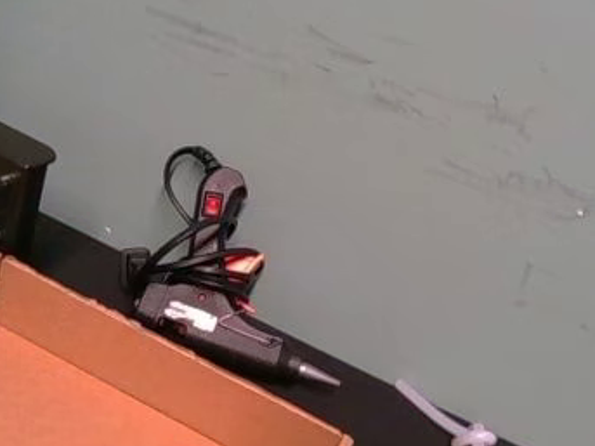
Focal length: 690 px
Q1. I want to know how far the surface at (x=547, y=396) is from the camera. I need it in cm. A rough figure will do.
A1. Depth: 40 cm.

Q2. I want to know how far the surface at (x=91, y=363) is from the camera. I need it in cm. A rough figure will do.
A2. Depth: 34 cm.

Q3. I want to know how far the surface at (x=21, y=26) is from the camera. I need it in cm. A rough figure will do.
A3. Depth: 45 cm.

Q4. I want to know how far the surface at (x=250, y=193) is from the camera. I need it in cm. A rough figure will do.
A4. Depth: 42 cm.

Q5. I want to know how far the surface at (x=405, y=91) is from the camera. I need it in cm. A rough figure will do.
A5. Depth: 38 cm.

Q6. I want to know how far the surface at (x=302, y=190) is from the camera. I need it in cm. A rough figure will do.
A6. Depth: 41 cm.

